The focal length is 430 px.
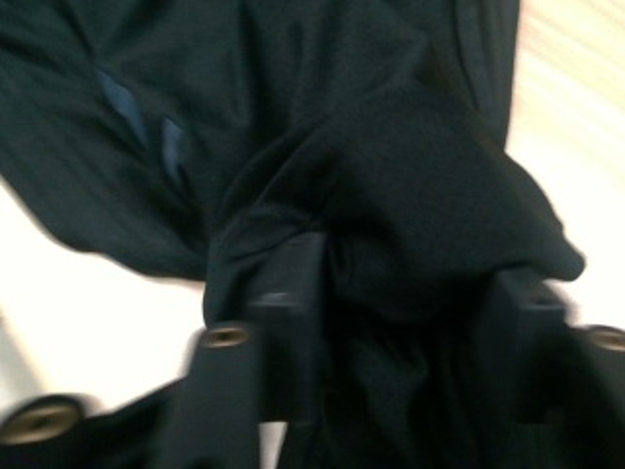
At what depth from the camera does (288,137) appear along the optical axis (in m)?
0.146

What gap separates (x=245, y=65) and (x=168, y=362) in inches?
4.42

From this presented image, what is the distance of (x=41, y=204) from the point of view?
0.145 meters

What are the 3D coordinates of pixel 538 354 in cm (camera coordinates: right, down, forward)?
(3.9, 2.1, 6.9)

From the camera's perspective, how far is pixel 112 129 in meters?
0.165

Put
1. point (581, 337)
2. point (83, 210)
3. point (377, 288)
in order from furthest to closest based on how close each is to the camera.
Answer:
point (83, 210)
point (377, 288)
point (581, 337)

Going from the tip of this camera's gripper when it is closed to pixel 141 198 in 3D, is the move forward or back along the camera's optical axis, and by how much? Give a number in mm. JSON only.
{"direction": "forward", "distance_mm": 37}

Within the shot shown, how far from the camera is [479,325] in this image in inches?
3.48

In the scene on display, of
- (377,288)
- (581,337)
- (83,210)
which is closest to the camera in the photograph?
(581,337)

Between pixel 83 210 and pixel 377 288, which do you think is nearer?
pixel 377 288

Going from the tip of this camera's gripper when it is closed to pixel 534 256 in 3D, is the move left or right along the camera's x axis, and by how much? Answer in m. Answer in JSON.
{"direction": "right", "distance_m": 0.029}

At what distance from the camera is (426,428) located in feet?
0.307

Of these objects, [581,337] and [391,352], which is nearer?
[581,337]

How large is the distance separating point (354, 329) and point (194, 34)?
14.1 centimetres

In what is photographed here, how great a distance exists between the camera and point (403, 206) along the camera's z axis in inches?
3.80

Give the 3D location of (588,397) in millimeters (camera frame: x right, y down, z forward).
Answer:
(40, 24, 58)

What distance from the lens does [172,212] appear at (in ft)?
0.480

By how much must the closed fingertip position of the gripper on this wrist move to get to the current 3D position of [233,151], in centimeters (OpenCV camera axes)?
(-4.6, -3.5, 3.7)

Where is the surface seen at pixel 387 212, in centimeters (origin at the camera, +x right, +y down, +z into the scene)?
(1.7, -0.5, 9.6)

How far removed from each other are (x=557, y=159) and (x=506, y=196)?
8.1 centimetres

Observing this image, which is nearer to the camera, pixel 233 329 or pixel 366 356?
pixel 233 329

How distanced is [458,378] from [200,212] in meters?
0.091

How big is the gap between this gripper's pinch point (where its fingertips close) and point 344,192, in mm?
20

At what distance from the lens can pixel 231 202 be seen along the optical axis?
132 mm

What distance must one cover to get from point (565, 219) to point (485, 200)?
7.7 cm

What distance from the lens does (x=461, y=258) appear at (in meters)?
0.089

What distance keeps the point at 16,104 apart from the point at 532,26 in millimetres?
215
